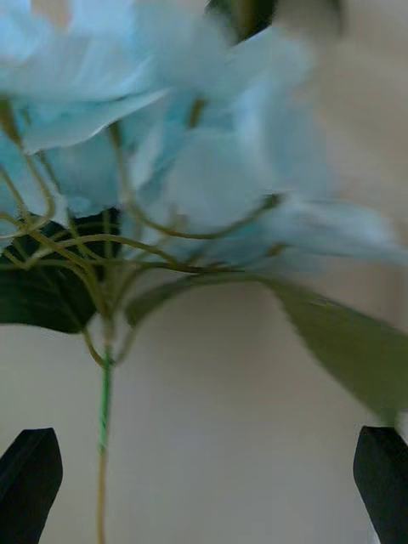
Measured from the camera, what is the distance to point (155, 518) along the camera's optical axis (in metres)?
0.15

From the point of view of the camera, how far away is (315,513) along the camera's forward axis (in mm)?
155

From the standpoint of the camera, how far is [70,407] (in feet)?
0.51

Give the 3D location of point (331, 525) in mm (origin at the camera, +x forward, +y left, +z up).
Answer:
(154, -62, -118)

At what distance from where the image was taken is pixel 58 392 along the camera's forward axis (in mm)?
155

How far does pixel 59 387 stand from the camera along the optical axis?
155mm

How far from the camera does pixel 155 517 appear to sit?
15.3cm

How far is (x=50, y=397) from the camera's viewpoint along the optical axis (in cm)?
15.4

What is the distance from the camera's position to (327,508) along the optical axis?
155 mm

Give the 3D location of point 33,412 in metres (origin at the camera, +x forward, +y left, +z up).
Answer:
(0.153, 0.077, -0.064)

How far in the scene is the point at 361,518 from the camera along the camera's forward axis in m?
0.15
